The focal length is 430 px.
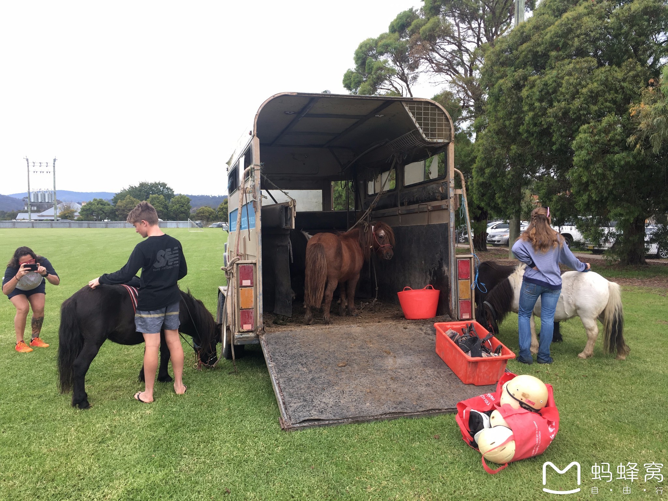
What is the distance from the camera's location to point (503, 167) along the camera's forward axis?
12953 millimetres

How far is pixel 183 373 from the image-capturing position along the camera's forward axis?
4633mm

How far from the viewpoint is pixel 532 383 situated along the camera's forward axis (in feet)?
9.31

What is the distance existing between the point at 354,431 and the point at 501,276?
11.1ft

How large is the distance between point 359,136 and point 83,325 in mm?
4530

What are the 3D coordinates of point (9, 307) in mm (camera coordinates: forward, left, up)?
(8531, 6446, -1124)

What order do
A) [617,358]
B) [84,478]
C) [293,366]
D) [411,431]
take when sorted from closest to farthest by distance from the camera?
[84,478] < [411,431] < [293,366] < [617,358]

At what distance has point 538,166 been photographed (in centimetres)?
1257

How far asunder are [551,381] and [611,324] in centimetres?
117

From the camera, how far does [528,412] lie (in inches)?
109

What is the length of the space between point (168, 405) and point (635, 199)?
36.7 ft

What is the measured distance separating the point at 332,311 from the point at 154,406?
9.90 feet

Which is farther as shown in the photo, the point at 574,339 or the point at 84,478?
the point at 574,339

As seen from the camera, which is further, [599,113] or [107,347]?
[599,113]

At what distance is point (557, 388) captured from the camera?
13.0 ft

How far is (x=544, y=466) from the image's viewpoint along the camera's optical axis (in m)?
2.64

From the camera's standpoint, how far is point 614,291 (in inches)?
182

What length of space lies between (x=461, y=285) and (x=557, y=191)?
887 centimetres

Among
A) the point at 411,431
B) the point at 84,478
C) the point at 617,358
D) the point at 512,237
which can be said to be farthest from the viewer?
the point at 512,237

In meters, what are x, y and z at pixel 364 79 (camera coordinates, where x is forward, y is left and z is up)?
(19.78, -1.42, 7.88)

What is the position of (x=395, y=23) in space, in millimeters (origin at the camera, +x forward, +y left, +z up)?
(19203, -2765, 10146)

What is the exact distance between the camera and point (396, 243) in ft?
20.4

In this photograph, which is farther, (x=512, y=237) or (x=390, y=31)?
(x=390, y=31)
